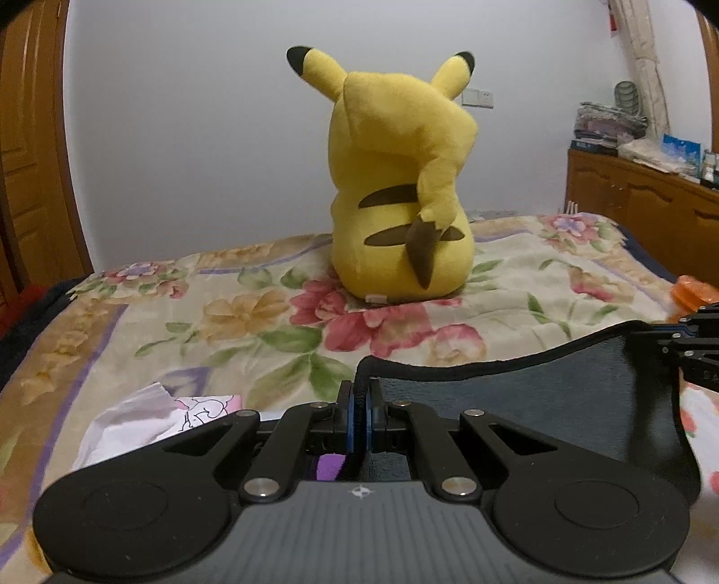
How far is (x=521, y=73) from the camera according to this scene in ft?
3.932

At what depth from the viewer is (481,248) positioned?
0.683m

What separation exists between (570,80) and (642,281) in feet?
4.699

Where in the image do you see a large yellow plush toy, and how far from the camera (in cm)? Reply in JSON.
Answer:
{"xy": [400, 179], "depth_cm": 44.4}

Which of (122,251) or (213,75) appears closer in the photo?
(213,75)

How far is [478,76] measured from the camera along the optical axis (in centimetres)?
120.4

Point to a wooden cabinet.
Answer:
[643, 197]

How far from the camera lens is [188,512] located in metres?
0.047

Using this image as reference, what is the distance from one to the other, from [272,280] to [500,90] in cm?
145.2

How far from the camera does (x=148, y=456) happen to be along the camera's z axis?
6.2cm

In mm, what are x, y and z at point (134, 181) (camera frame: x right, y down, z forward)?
(-1039, -588, 1173)

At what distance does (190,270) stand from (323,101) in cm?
98.3

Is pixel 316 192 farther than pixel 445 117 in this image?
Yes

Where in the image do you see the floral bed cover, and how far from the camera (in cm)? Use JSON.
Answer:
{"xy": [225, 314], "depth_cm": 50.4}

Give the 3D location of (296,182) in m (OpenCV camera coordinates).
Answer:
(-0.283, -0.552, 1.340)

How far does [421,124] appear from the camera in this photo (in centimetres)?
37.5

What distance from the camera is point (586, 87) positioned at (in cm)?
123.0

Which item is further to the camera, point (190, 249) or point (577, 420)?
point (190, 249)

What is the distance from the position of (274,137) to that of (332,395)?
1.245m

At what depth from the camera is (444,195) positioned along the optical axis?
415 millimetres

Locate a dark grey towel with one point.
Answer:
(517, 395)
